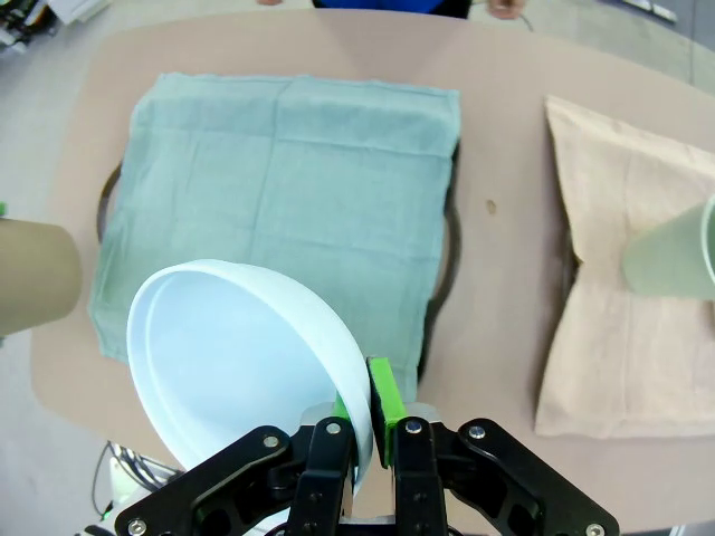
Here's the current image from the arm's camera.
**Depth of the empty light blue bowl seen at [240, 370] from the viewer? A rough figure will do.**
7 in

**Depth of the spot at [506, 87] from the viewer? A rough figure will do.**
16 in

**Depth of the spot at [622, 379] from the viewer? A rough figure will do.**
14 in

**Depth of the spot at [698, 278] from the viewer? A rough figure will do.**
10 in

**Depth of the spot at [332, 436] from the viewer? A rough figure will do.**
4 in

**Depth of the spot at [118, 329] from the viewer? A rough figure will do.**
16 in

